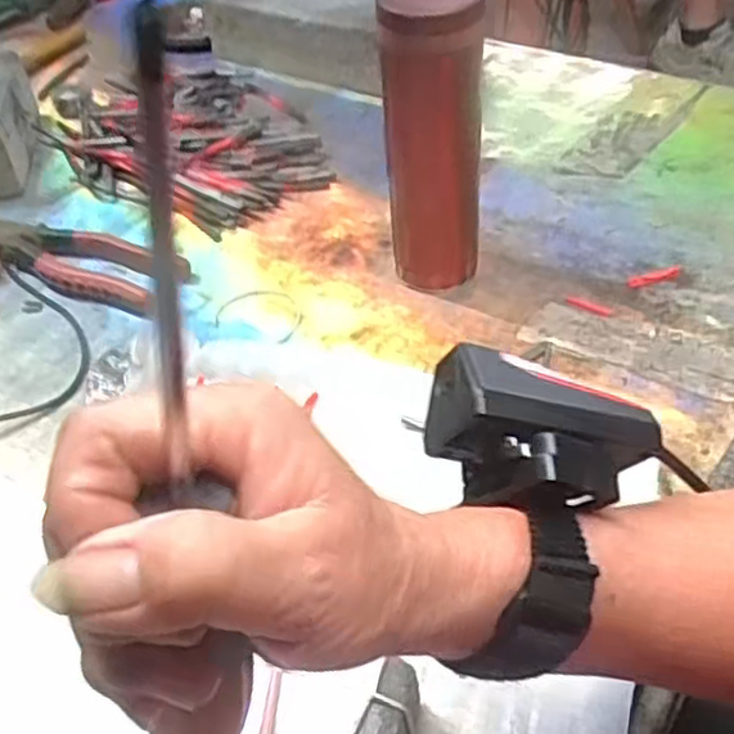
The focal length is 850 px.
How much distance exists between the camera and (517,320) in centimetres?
56.6

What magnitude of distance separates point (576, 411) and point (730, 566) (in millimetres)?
68

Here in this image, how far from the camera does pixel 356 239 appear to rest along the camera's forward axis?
0.66 m

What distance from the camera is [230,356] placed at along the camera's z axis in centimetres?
54.4

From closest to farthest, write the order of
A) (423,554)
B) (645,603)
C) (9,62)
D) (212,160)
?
(423,554) → (645,603) → (212,160) → (9,62)

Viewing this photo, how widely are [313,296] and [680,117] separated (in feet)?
1.27

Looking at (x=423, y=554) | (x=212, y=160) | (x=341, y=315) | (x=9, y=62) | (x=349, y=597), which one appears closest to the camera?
(x=349, y=597)

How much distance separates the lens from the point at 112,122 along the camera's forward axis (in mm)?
773

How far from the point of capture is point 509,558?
0.747 ft

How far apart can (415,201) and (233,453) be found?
16.05 inches

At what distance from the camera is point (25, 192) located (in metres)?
0.75

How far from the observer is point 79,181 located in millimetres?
745

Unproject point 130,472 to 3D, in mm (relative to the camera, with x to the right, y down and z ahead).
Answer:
(-49, 22, 177)

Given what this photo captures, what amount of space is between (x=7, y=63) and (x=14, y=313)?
30.1 cm

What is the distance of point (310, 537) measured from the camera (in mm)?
181

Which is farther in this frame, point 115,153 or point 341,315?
point 115,153

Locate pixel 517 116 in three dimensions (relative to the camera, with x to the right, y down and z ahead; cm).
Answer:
(13.7, -22.5, 78.9)

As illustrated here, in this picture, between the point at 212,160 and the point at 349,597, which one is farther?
the point at 212,160

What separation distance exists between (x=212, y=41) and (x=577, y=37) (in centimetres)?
112.3

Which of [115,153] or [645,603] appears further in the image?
[115,153]

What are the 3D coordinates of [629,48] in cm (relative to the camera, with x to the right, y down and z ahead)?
(63.0, -75.8, 209.2)

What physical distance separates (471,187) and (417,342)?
108mm

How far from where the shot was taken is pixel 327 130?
2.617ft
